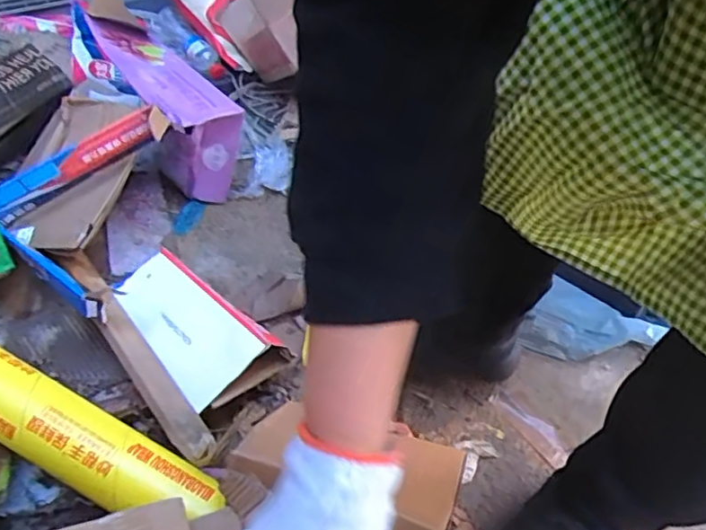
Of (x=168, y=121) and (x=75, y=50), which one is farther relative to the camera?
(x=75, y=50)

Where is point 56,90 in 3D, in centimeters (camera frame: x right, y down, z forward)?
(-50.7, -29.8, 105.2)

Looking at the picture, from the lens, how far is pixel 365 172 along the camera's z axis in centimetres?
31.2

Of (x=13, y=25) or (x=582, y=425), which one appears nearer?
(x=582, y=425)

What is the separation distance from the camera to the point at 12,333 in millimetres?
854

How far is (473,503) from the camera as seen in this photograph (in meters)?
0.76

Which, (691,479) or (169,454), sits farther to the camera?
(169,454)

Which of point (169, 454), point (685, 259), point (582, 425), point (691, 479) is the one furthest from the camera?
point (582, 425)

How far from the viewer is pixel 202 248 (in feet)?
3.50

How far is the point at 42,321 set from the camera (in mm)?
885

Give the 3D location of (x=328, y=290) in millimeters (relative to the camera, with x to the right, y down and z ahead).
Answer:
(-13, 13, 313)

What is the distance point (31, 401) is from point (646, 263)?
0.62 metres

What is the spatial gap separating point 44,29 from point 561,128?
1412mm

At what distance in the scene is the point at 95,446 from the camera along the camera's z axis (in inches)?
25.50

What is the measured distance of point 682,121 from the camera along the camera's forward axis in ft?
1.36

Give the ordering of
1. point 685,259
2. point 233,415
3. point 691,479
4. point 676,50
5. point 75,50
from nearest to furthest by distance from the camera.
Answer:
point 676,50, point 685,259, point 691,479, point 233,415, point 75,50

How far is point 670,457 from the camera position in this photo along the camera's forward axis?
54.9 centimetres

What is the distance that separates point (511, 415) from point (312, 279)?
2.106ft

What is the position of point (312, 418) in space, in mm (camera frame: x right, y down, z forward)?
(-21, 80, 321)

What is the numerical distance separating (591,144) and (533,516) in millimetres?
435

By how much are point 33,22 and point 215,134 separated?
728 millimetres

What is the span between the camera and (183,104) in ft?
3.36

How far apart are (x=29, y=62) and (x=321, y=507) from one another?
0.99 meters
